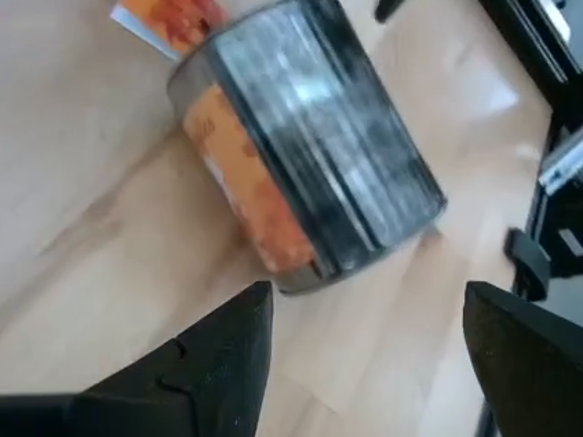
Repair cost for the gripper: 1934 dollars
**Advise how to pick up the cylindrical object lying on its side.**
Grip it firmly around its curved sides so that it doesn't roll away.

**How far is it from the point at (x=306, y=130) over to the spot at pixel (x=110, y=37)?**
~10.1 centimetres

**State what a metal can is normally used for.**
It is normally used to store and preserve food or drink.

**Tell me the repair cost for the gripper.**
1934 dollars

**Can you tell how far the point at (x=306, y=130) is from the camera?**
~14.6 centimetres

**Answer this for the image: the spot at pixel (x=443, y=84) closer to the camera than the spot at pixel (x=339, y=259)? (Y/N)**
N

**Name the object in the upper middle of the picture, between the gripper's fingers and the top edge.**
A metallic can with an orange label

